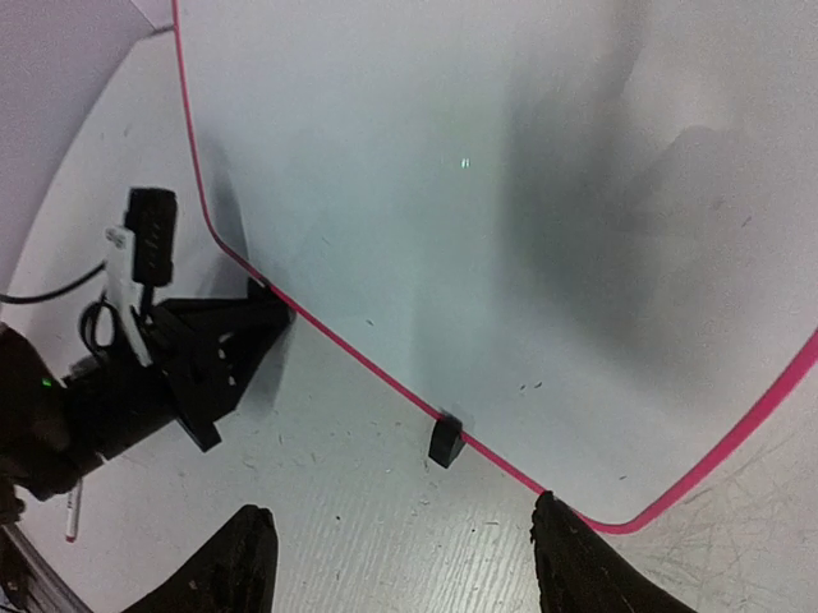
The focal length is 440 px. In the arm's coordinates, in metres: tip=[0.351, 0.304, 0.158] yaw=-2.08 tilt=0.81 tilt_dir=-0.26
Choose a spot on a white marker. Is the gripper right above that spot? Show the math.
White marker: at (72, 530)
Spot straight below the gripper: (476, 477)
Offset right in the image ≈ -0.391 m
Offset up in the image ≈ -0.091 m
Image right, in the arm's axes = (cos(yaw), sin(yaw)) = (cos(-2.08), sin(-2.08)) = (-0.487, -0.873)
Image up, in the arm's axes = (-sin(yaw), cos(yaw)) = (0.873, -0.487)
Move = offset right × image right + offset up × image up = -0.391 × (-0.487, -0.873) + (-0.091) × (0.873, -0.487) = (0.111, 0.386) m
Target = tip + move = (0.351, 0.304) + (0.111, 0.386) = (0.462, 0.690) m
Length of the move = √(0.111² + 0.386²) = 0.402 m
Lined up (within 0.02 m)? 0.402 ≥ 0.02, so no
